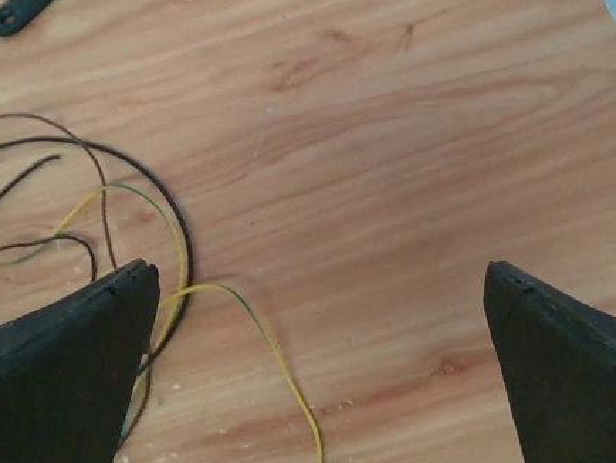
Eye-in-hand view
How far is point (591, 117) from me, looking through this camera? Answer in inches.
10.1
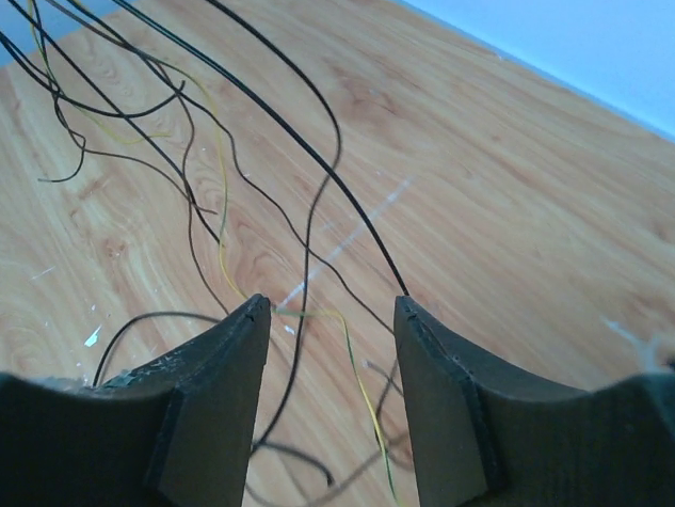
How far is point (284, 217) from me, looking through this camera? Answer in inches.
14.4
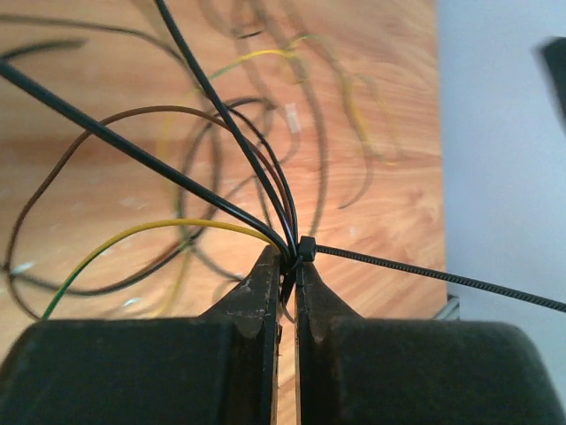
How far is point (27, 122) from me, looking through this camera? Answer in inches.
6.4
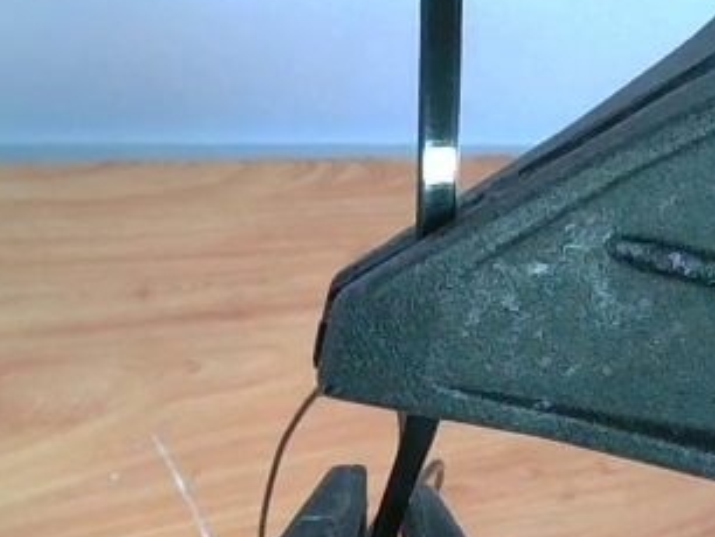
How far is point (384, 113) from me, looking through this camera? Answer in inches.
25.8
